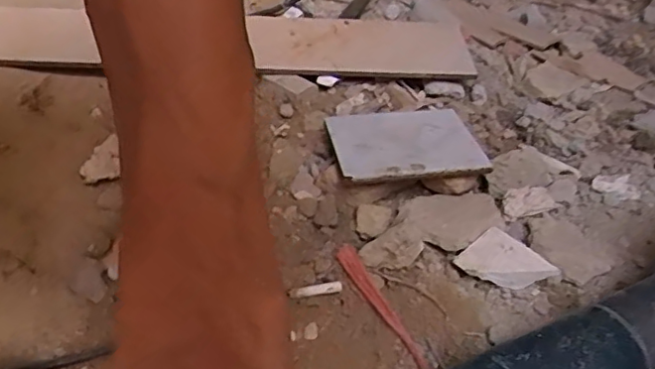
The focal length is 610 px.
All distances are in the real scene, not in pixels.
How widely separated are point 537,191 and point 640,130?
16.4 centimetres

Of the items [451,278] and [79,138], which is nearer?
[451,278]

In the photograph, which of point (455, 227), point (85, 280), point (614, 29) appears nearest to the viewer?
point (85, 280)

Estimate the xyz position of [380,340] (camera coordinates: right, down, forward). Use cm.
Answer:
(3.4, 9.9, 38.4)

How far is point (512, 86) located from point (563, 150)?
0.092 m

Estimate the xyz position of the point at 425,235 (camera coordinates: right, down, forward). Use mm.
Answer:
(71, 37, 444)

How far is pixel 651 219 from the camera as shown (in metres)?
0.487

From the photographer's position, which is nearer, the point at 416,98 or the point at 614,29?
the point at 416,98

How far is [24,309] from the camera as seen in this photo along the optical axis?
1.276ft

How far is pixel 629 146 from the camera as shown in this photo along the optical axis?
1.814 ft

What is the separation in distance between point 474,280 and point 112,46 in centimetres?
29.1

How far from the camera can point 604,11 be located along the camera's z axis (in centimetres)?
74.9

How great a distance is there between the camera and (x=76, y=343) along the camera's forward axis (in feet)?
1.224

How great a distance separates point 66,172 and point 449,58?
1.170ft

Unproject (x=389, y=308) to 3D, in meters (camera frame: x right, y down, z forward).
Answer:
(0.040, 0.081, 0.395)

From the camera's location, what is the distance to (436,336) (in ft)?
1.260

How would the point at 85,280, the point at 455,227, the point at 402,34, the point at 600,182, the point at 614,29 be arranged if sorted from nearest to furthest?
the point at 85,280 → the point at 455,227 → the point at 600,182 → the point at 402,34 → the point at 614,29

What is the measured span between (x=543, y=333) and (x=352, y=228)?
0.556 feet

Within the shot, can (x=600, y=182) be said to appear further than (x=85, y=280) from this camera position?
Yes

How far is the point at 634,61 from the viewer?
67.7cm

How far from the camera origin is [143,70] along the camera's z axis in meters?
0.219

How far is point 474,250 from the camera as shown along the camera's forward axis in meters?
0.427

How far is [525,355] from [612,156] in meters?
0.302
